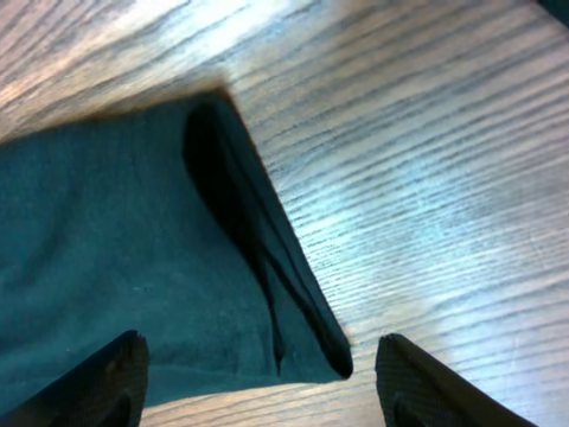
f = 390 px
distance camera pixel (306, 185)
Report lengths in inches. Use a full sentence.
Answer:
Relative to the camera, pixel (306, 185) sits at a depth of 5.8 inches.
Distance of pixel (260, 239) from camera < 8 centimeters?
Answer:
no
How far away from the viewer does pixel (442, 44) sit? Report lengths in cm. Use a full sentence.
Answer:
In camera coordinates, pixel (442, 44) has a depth of 11.6 centimeters.
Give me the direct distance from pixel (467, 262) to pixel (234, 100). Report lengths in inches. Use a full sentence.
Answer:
The distance separating pixel (467, 262) and pixel (234, 100) is roughly 4.5 inches.
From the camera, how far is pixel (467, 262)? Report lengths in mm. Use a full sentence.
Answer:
Pixel (467, 262) lies at roughly 162 millimeters from the camera.
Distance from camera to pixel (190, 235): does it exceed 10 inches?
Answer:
no
